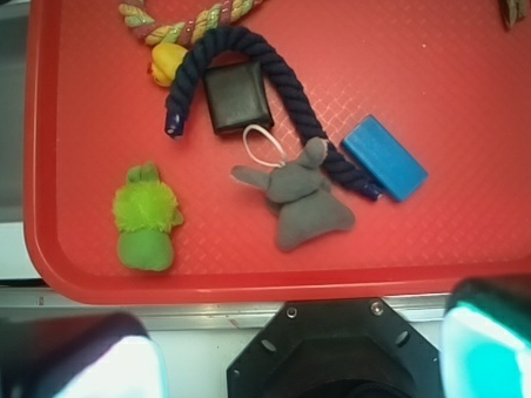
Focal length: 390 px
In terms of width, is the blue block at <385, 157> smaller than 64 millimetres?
yes
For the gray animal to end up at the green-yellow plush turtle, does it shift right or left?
left
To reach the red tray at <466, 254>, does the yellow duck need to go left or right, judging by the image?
right
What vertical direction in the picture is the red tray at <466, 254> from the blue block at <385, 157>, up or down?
down
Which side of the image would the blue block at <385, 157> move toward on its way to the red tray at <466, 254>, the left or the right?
right
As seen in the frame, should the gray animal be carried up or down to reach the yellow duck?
up
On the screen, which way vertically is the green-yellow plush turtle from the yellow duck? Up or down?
down
